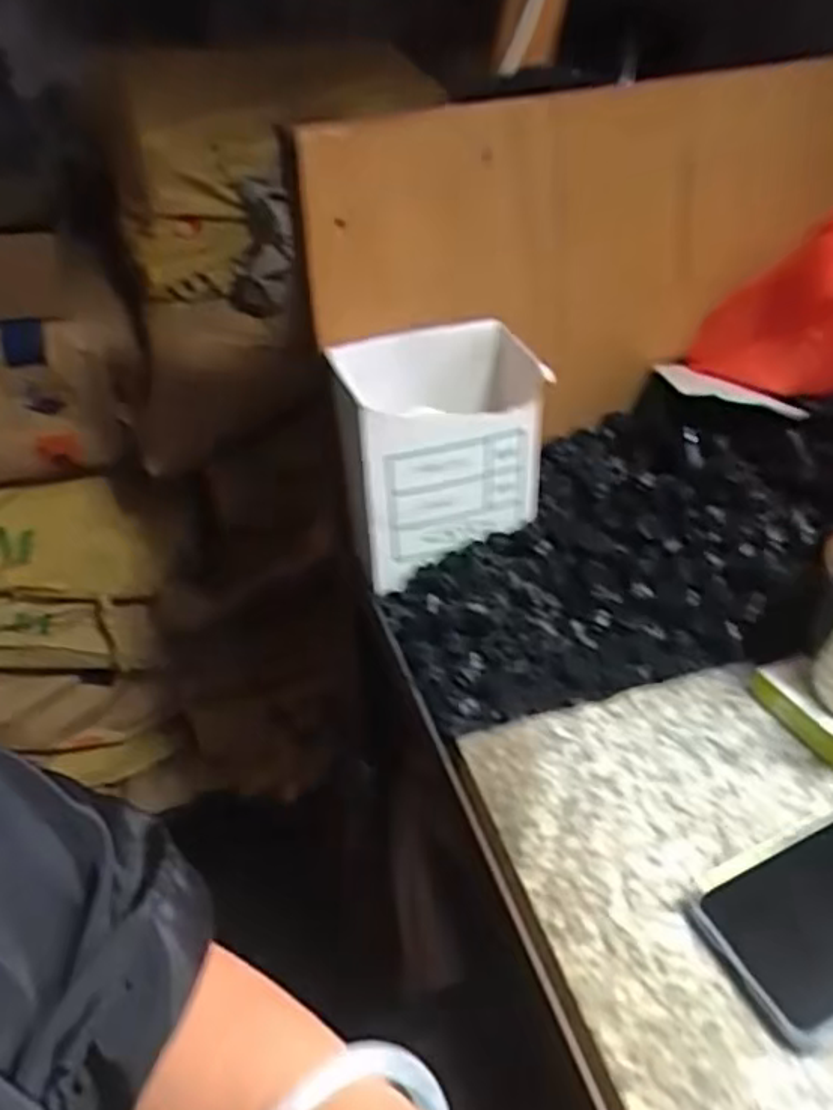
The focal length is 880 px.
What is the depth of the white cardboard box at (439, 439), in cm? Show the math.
Edges: (399, 332), (397, 592)
Actual span ≈ 17.0 cm
Apparent span = √((399 − 397)² + (592 − 332)²) = 260 px
Depth = focal length × actual span / apparent span = 880 × 17.0 / 260 = 57.5 cm
